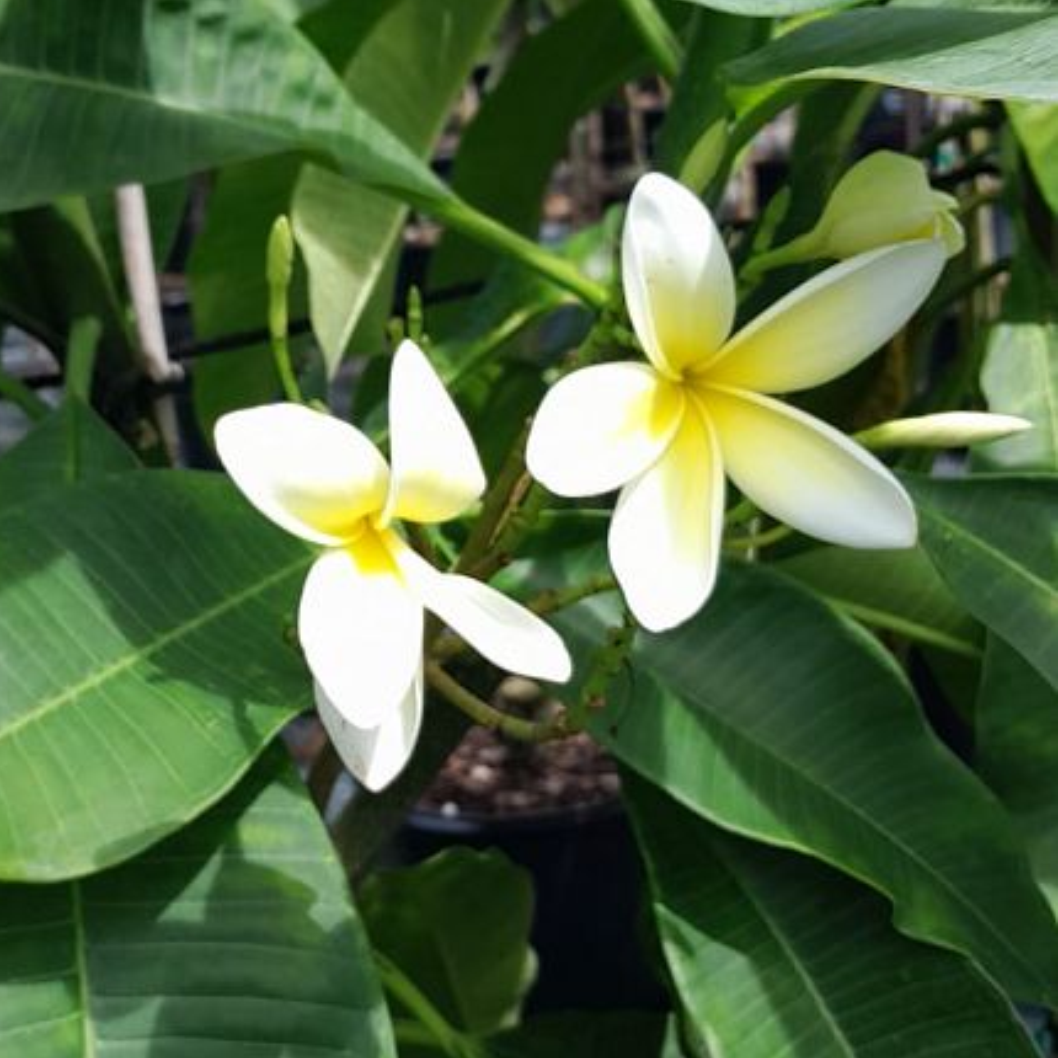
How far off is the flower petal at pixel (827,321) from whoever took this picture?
41.0cm
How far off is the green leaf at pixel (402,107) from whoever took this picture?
67.3cm
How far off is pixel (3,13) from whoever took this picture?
50.4cm
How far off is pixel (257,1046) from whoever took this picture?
45.8cm
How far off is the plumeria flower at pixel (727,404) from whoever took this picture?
41.4cm
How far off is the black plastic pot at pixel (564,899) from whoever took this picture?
91.9cm
